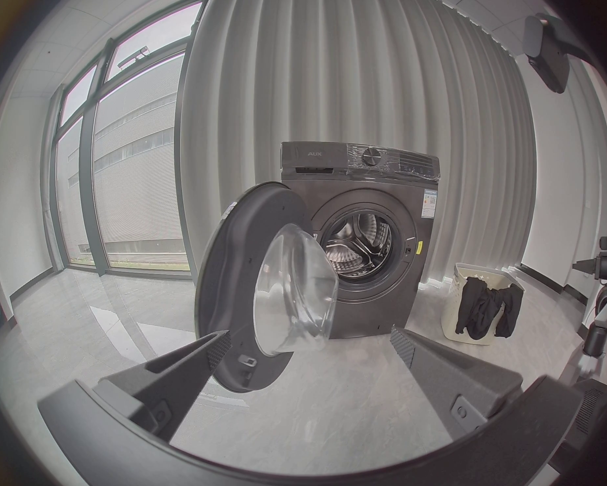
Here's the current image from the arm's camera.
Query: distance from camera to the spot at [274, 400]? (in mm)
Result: From where the picture was taken, the spot at [274, 400] is about 472 millimetres away.
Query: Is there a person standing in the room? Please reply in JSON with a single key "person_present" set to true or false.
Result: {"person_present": false}
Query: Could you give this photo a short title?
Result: Gripper facing an open washing machine
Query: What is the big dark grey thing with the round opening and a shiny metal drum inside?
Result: It is a front-loading washing machine.
